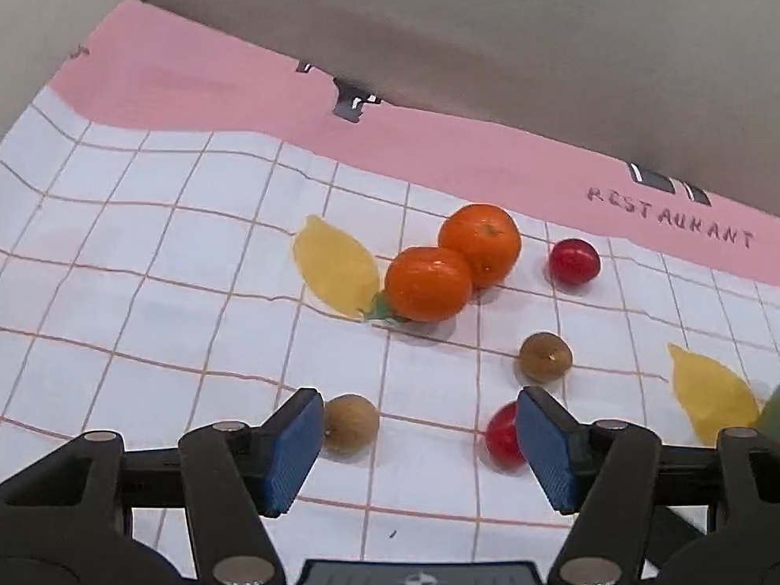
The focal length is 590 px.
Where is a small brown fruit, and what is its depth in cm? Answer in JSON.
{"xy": [545, 358], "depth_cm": 29.4}
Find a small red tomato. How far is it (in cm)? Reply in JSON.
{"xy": [572, 262], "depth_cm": 35.2}
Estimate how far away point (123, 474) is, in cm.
8.3
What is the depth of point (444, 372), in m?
0.296
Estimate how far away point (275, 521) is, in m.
0.225
